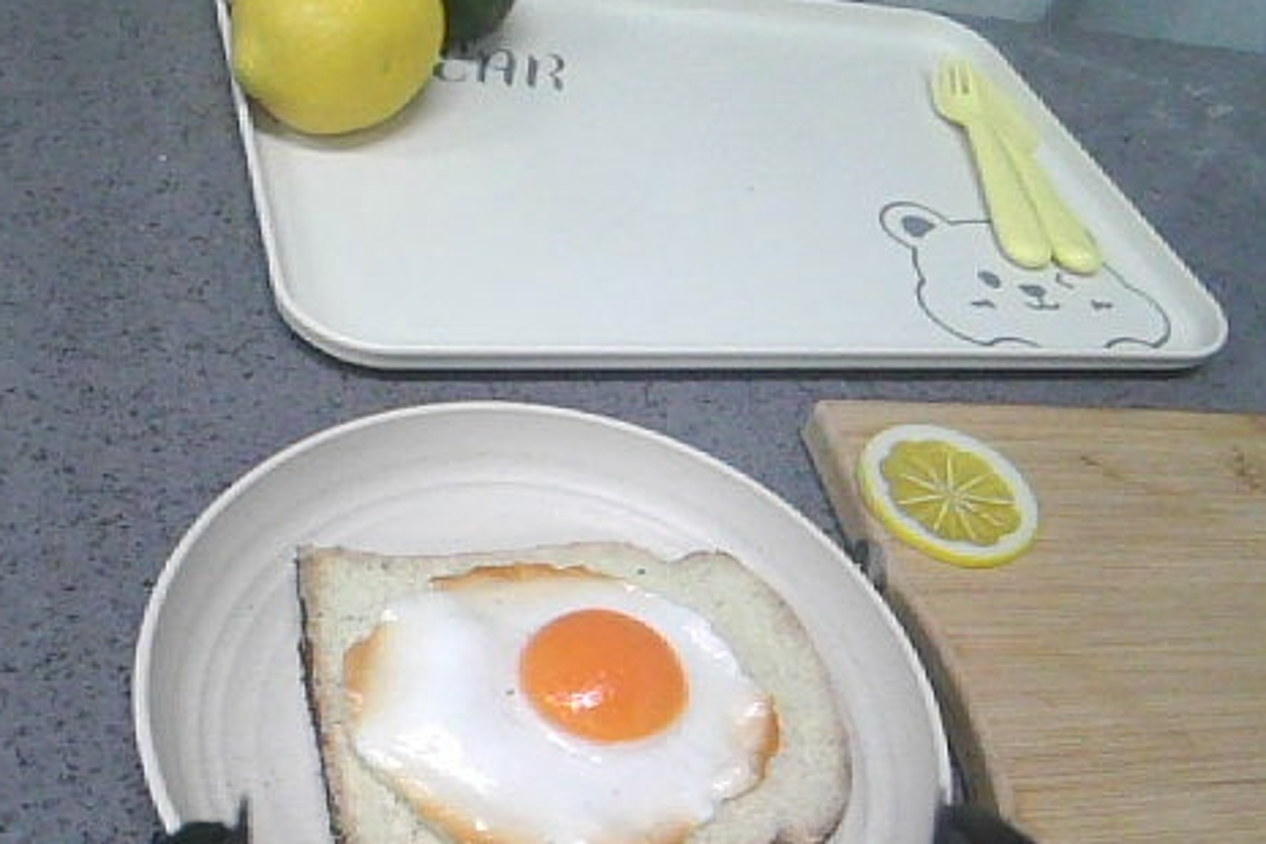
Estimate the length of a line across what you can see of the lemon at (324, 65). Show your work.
True size ≈ 7.4 cm
Opposite edges: (232, 65), (436, 65)
Size in the image = 436 − 232 = 204 px
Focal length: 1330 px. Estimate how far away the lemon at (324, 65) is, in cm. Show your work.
Distance = focal length × true size ÷ size in the image = 1330 × 7.4 ÷ 204 = 48.2 cm
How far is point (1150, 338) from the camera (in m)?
0.552
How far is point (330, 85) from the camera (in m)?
0.470
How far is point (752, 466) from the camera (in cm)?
44.0
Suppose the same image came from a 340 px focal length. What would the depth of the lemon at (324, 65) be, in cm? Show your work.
Distance = focal length × true size ÷ size in the image = 340 × 7.4 ÷ 204 = 12.3 cm
